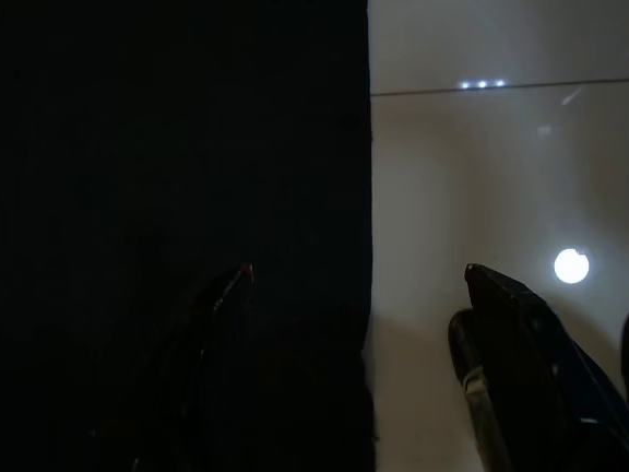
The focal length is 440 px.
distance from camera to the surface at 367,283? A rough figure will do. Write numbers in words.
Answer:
Fifty-nine centimetres.
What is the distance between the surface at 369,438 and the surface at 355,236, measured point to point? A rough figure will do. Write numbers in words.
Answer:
Twenty-six centimetres.
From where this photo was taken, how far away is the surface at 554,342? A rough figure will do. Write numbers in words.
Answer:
Seven centimetres.
